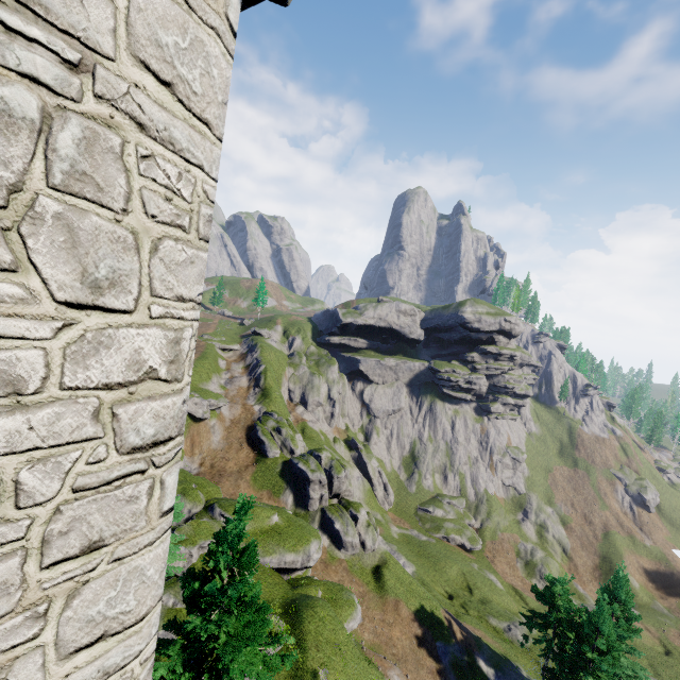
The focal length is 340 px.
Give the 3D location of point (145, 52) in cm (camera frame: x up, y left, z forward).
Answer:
(226, 153, 268)

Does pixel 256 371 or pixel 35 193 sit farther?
pixel 256 371

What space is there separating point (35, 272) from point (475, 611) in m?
57.0

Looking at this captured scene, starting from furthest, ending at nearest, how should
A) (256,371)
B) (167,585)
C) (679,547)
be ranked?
(679,547)
(256,371)
(167,585)

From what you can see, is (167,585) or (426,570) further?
(426,570)

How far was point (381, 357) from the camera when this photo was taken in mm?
77188

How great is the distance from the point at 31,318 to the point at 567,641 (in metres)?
39.4

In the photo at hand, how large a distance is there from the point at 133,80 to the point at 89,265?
1.48 metres

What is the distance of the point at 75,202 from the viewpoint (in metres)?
2.46

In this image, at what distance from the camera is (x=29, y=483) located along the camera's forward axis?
2.49 meters

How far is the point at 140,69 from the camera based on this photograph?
8.76ft

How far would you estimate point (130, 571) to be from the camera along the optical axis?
328cm

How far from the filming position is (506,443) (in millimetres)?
74375

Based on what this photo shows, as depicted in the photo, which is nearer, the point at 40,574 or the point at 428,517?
the point at 40,574

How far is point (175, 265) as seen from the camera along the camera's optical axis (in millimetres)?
3172

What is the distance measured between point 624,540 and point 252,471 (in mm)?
73098

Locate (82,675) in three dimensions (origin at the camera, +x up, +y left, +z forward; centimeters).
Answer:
(-301, 231, 305)

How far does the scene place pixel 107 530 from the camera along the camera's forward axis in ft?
9.95

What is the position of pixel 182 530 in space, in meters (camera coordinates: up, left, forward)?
(-13.30, 11.00, 23.70)

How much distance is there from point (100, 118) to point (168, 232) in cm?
89

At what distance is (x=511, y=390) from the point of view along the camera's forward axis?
78188mm

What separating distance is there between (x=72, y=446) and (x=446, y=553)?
63.2 m

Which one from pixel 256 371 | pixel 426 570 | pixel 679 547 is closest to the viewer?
pixel 426 570
